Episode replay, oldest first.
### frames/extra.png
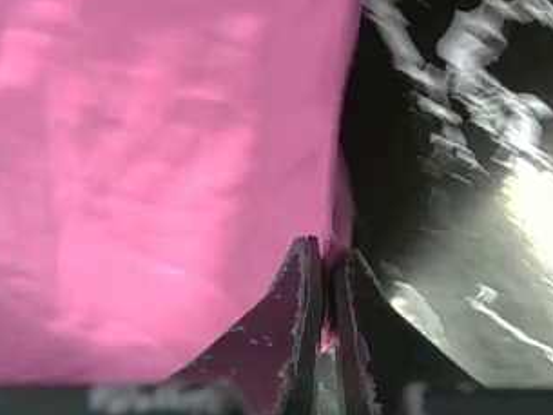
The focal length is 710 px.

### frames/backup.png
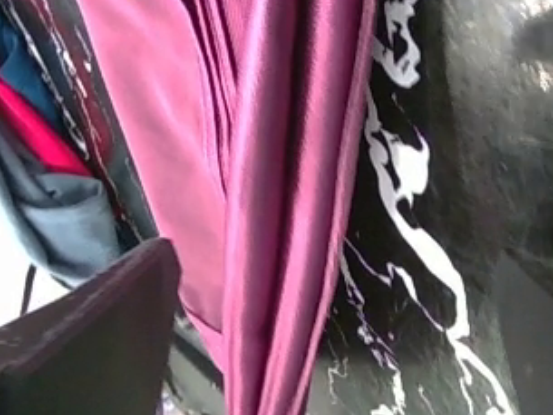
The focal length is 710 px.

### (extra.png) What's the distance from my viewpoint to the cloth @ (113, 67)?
339 mm.

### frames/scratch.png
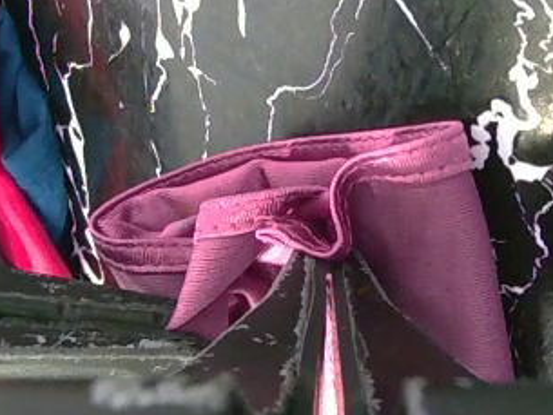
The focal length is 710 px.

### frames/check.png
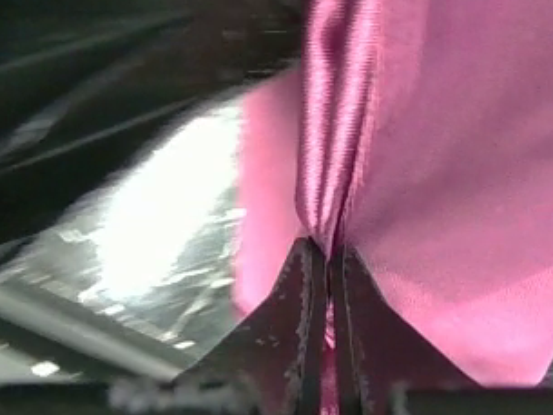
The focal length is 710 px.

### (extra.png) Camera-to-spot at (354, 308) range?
104 mm.

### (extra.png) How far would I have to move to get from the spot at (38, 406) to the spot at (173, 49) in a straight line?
289 mm.

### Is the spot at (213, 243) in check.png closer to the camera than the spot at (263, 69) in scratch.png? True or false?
False.

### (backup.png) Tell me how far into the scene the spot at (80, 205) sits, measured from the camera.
448 mm.

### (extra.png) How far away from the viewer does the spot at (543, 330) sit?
272 mm.

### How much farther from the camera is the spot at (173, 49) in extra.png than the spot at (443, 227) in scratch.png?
184 mm.

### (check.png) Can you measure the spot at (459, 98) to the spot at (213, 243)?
91 mm.

